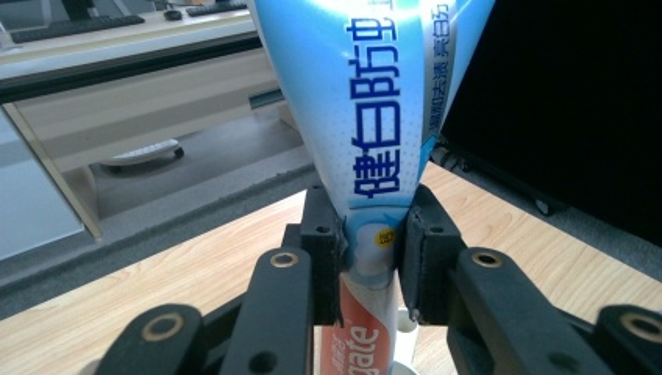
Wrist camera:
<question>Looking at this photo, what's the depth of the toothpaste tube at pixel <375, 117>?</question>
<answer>I'd estimate 3.0 inches.</answer>
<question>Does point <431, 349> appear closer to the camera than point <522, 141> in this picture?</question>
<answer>Yep.</answer>
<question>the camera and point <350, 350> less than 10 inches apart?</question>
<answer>Yep.</answer>
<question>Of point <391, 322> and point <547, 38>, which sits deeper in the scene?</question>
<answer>Point <547, 38>, it's more distant.</answer>
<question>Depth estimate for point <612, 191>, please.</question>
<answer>The depth is 42.0 inches.</answer>
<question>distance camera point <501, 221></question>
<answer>It's 18.5 inches away.</answer>
